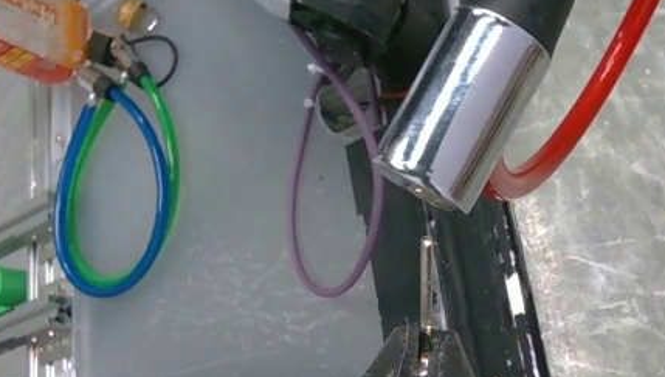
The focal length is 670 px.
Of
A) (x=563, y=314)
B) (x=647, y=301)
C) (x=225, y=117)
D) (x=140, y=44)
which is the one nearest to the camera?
(x=647, y=301)

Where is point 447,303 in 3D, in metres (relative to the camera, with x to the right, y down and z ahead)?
(0.085, 0.085, 0.490)

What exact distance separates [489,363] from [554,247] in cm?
9.5

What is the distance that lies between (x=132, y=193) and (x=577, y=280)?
1.603 ft

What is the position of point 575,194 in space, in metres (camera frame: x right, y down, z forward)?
(0.170, 0.003, 0.453)

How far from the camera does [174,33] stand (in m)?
0.779

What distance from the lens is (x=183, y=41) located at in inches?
30.14

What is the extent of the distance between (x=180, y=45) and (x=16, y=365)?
1.388 ft

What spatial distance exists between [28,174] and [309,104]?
0.454m

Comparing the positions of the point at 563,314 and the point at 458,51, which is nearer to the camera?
the point at 458,51

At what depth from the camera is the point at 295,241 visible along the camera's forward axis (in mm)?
594

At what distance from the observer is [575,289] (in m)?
0.434

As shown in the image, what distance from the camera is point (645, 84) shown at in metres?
0.443

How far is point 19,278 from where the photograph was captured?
85.4 centimetres

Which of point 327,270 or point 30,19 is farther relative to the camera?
point 30,19

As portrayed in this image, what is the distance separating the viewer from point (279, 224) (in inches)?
24.12

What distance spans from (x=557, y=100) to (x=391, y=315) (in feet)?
0.673

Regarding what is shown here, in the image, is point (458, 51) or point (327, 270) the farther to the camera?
point (327, 270)

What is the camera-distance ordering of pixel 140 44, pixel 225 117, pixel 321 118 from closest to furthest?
1. pixel 321 118
2. pixel 225 117
3. pixel 140 44

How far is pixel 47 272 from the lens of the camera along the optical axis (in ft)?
2.688

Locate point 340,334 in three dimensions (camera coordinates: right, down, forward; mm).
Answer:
(7, 118, 542)

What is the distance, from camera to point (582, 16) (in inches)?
19.22

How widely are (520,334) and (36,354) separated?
56.7 centimetres
